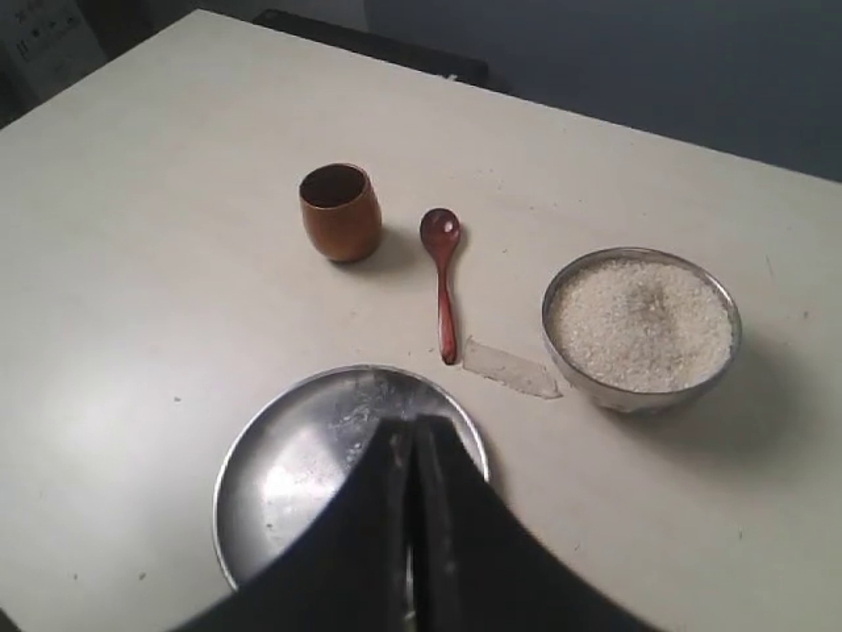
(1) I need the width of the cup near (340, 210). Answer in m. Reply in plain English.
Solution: The real-world width of the cup near (340, 210) is close to 0.069 meters.
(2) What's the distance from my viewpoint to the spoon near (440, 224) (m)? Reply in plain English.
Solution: From the viewpoint of this photo, the spoon near (440, 224) is 0.645 meters away.
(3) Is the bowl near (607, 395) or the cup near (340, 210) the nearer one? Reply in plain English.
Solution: Weighing the bowl near (607, 395) against the cup near (340, 210) for camera distance, the nearer is the bowl.
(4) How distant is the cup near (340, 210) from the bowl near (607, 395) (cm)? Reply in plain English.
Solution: The actual distance between the bowl near (607, 395) and the cup near (340, 210) is close to 27.7 centimeters.
